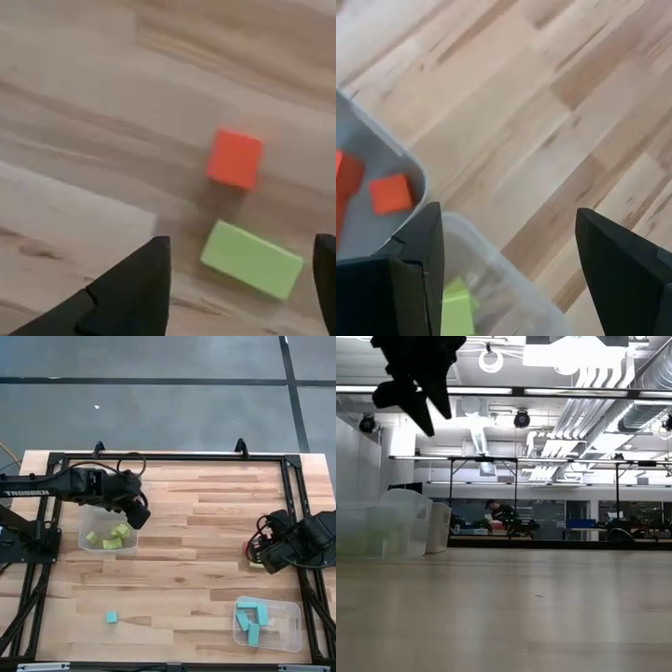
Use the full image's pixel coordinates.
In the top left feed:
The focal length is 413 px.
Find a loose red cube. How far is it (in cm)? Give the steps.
Location: (236, 159)
Edges: (228, 184), (242, 133)
Apparent size = √((242 − 228)² + (184 − 133)²) = 53 px
True size ≈ 3.2 cm
Depth = focal length × true size / apparent size = 413 × 3.2 / 53 = 24.9 cm
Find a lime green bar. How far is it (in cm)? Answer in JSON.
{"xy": [253, 257], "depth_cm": 26.1}
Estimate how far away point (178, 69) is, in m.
0.281
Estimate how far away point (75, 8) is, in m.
0.287
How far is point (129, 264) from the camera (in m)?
0.087
